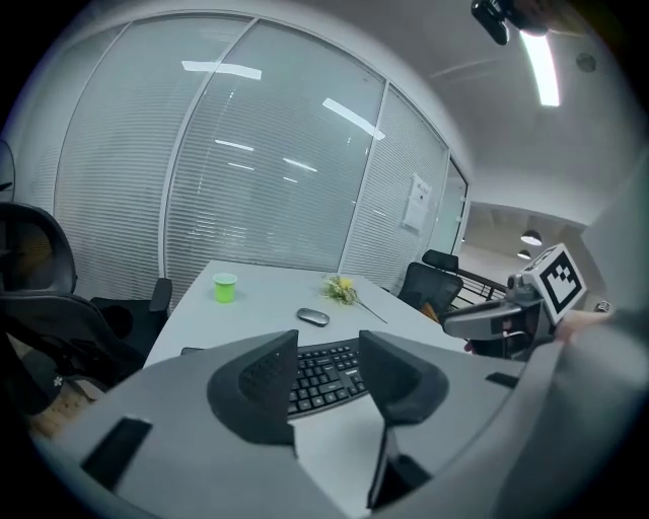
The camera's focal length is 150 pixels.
* **the surface at (356, 264) depth estimate:** 109.4 centimeters
* **camera range to the surface at (349, 142):** 80.8 centimeters
* **the surface at (334, 158) depth from viewpoint:** 80.6 centimeters
* **3D dist the surface at (356, 264) to the surface at (363, 186):** 54.2 centimeters
* **estimated depth of the surface at (376, 267):** 119.3 centimeters
* **the surface at (376, 267) distance from the surface at (248, 236):** 94.3 centimeters
* **the surface at (241, 133)–the surface at (349, 142) distance:** 61.5 centimeters
* **the surface at (248, 236) z distance from camera:** 75.2 centimeters
